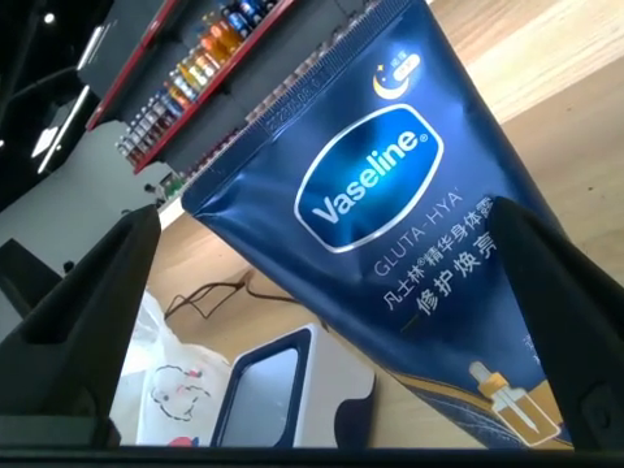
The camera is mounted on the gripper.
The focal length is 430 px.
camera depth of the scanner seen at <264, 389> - 11 inches
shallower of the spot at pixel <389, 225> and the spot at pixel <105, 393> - The spot at pixel <105, 393>
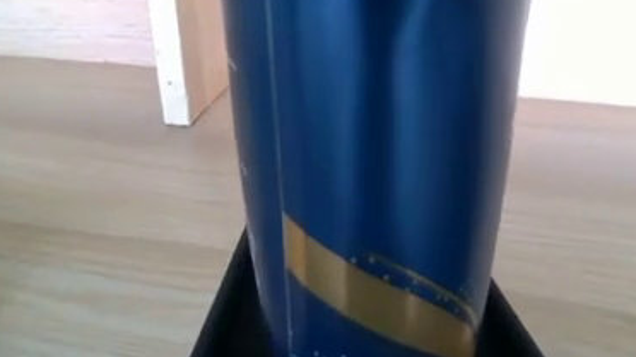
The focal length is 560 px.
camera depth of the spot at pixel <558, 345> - 8 inches
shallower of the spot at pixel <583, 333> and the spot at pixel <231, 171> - The spot at pixel <583, 333>
